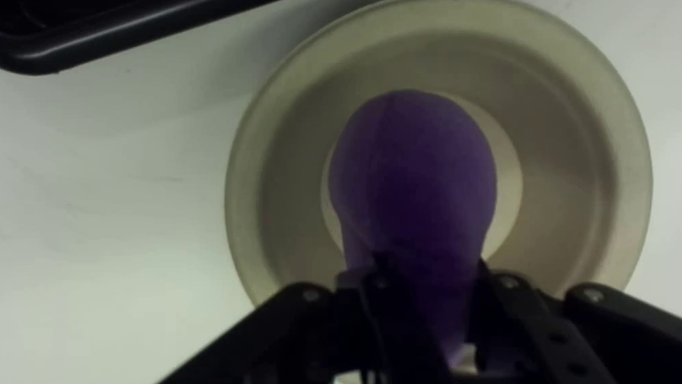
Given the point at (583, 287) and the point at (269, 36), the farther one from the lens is the point at (269, 36).
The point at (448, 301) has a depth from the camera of 13.4 centimeters.
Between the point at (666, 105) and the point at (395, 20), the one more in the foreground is the point at (395, 20).
